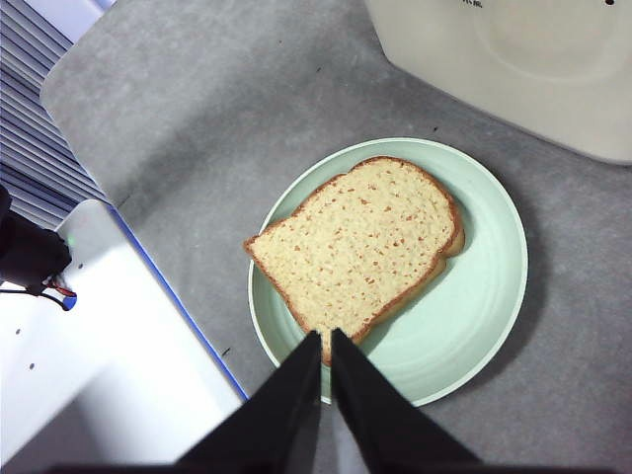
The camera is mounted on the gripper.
Operator: Give the pixel coordinates of the plate.
Robot: (x=484, y=316)
